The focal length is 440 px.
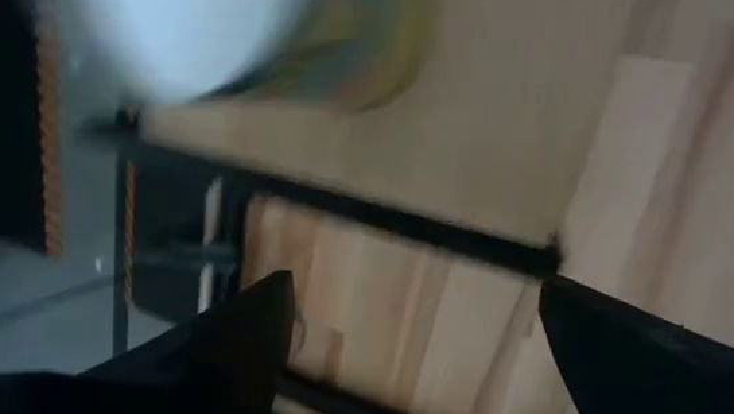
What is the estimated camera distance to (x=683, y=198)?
26.9cm

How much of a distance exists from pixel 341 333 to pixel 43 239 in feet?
6.08

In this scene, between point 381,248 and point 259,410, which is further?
point 381,248

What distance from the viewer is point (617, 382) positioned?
0.07 m

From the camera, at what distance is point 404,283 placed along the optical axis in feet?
1.14

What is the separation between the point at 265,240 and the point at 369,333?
0.12 m

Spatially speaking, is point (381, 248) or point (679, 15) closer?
point (679, 15)

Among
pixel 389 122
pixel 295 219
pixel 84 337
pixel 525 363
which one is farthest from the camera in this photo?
pixel 84 337

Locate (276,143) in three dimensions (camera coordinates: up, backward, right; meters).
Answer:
(0.028, -0.196, -0.040)

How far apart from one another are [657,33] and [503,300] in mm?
201

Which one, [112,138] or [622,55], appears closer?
[112,138]

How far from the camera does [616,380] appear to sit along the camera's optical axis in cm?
7.5

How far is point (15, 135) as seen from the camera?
1680 millimetres

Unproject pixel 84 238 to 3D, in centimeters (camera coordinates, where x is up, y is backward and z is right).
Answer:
(-11.8, -167.7, -106.4)

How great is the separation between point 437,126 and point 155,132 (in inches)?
5.43

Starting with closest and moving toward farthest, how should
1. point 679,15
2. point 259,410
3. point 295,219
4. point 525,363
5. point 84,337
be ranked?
point 259,410, point 679,15, point 525,363, point 295,219, point 84,337

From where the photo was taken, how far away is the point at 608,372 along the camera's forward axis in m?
0.08

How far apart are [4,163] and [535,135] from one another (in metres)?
2.08

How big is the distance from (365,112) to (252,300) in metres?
0.11

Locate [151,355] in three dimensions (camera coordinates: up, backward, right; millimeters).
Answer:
(-22, -64, -31)

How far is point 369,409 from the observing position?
1.210 feet

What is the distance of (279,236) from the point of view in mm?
378

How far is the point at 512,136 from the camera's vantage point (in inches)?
11.77
